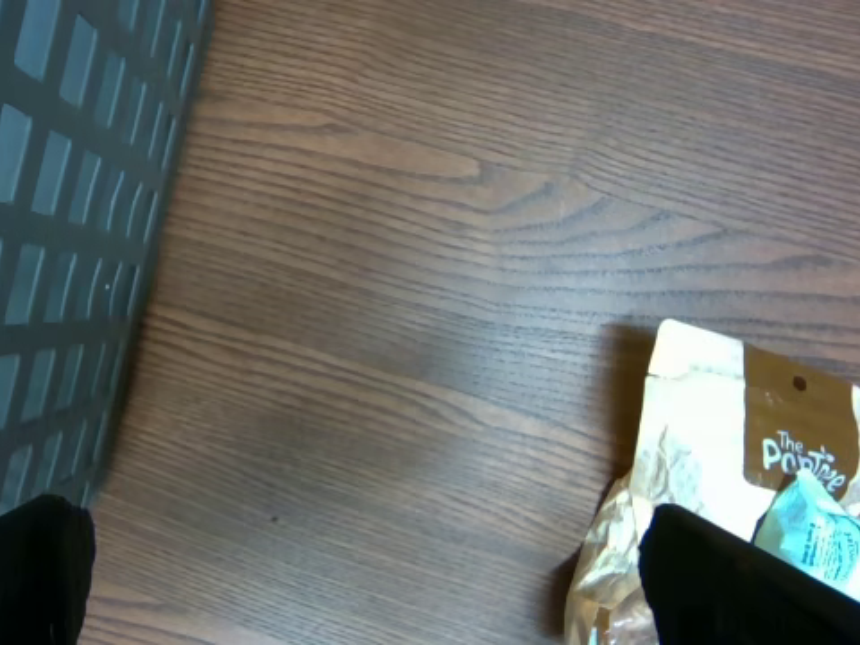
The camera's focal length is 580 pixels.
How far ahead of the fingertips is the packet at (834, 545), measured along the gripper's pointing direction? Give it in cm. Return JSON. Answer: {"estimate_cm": 10.3}
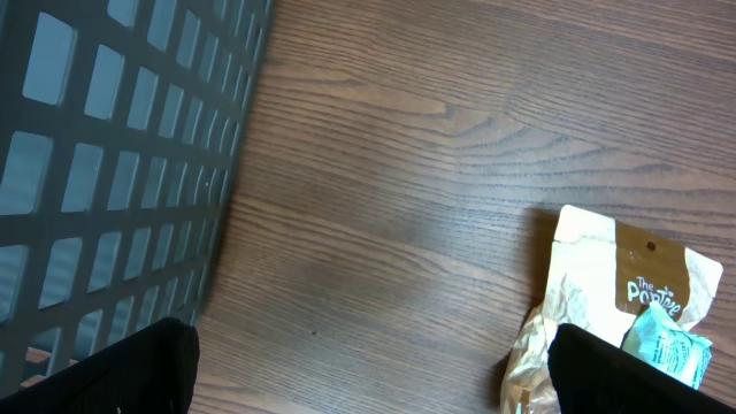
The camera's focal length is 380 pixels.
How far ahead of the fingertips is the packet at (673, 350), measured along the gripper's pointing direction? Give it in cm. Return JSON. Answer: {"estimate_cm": 10.3}
